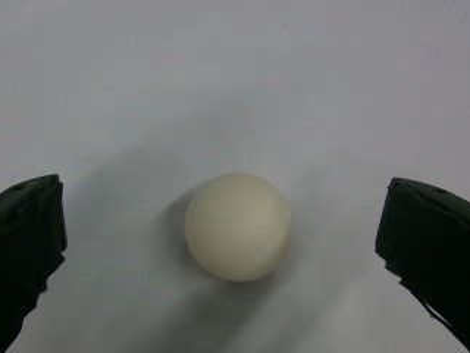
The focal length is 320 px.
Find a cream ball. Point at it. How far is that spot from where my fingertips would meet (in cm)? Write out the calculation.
Where the fingertips would meet: pixel (218, 197), depth ≈ 11.4 cm
Cream ball: pixel (237, 227), depth ≈ 10.6 cm
Ahead = object depth − fingertip depth = 10.6 − 11.4 = -0.8 cm
Right of the fingertips ≈ 0.6 cm
Down from the fingertips ≈ 0.9 cm
Straight-line distance = √(ahead² + right² + down²) = √((-0.8)² + 0.6² + 0.9²) = 1.3 cm
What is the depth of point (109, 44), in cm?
18.3
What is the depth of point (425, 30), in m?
0.194
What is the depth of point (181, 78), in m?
0.174
